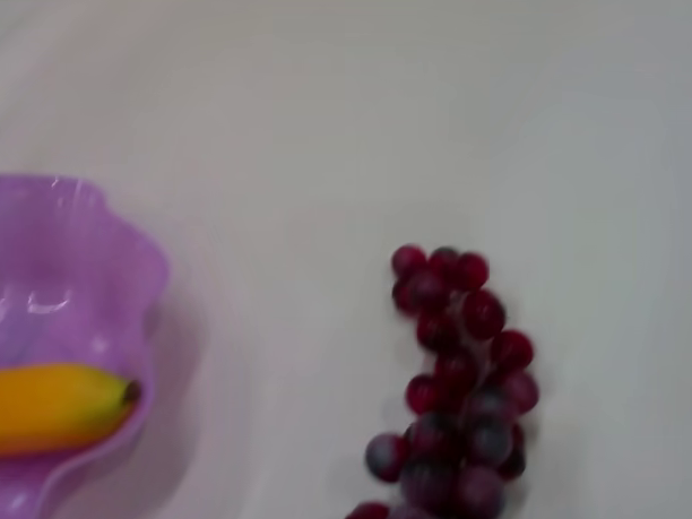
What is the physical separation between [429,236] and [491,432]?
0.146 m

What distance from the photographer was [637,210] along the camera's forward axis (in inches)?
16.50

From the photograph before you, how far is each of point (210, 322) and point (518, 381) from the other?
17.9 cm

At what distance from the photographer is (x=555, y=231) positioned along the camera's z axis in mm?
418

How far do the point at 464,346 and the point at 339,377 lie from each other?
7.2cm

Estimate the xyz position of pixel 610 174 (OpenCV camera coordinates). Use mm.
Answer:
(167, -54, 435)

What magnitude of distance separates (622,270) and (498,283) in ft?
0.236

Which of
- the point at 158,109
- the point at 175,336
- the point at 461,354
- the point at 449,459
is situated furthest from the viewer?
the point at 158,109

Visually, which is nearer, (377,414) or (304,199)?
(377,414)

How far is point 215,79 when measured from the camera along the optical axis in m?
0.506

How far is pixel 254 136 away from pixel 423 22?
0.516ft

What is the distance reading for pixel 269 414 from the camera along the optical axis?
1.228 ft

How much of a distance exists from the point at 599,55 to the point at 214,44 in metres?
0.282

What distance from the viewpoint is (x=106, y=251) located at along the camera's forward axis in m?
0.382

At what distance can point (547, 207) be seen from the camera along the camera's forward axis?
428 mm

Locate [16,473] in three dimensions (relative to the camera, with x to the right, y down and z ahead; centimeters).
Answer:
(-16.4, 10.6, 34.4)

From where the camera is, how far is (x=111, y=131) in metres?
0.489

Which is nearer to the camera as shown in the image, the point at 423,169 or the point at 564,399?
the point at 564,399

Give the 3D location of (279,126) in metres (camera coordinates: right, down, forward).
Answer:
(-0.046, -0.093, 0.478)

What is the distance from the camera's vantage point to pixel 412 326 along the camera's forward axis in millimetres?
394

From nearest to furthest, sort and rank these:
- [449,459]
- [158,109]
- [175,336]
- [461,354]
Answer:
1. [449,459]
2. [461,354]
3. [175,336]
4. [158,109]

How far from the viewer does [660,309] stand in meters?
0.386

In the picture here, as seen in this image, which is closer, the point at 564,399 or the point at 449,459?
the point at 449,459
